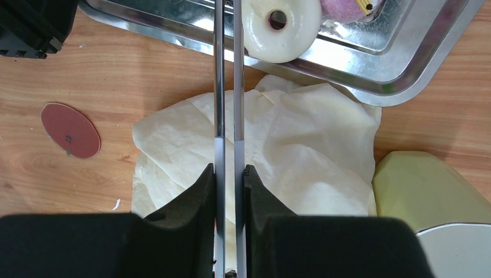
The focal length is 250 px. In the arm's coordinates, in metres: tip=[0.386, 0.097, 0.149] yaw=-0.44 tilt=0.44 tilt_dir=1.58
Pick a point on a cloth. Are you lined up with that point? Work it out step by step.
Cloth: at (311, 130)
Going straight down, the gripper lands at: (249, 131)
Error right in the image ≈ 0.049 m
Error up in the image ≈ -0.010 m
Image right, in the arm's axes = (cos(yaw), sin(yaw)) = (cos(-0.44), sin(-0.44)) = (0.905, -0.426)
Image up, in the arm's axes = (-sin(yaw), cos(yaw)) = (0.426, 0.905)
Move = error right × image right + error up × image up = 0.049 × (0.905, -0.426) + (-0.010) × (0.426, 0.905) = (0.040, -0.030) m
Target = tip + move = (0.386, 0.097) + (0.040, -0.030) = (0.426, 0.067) m
Distance to move = √(0.040² + (-0.030)²) = 0.050 m
Lined up (within 0.02 m)? 0.050 ≥ 0.02, so no
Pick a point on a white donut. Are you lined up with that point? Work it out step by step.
White donut: at (273, 46)
Going straight down, the gripper lands at: (249, 131)
Error right in the image ≈ 0.011 m
Error up in the image ≈ 0.061 m
Image right, in the arm's axes = (cos(yaw), sin(yaw)) = (cos(-0.44), sin(-0.44)) = (0.905, -0.426)
Image up, in the arm's axes = (-sin(yaw), cos(yaw)) = (0.426, 0.905)
Move = error right × image right + error up × image up = 0.011 × (0.905, -0.426) + 0.061 × (0.426, 0.905) = (0.036, 0.051) m
Target = tip + move = (0.386, 0.097) + (0.036, 0.051) = (0.422, 0.148) m
Distance to move = √(0.036² + 0.051²) = 0.062 m
Lined up (within 0.02 m)? 0.062 ≥ 0.02, so no
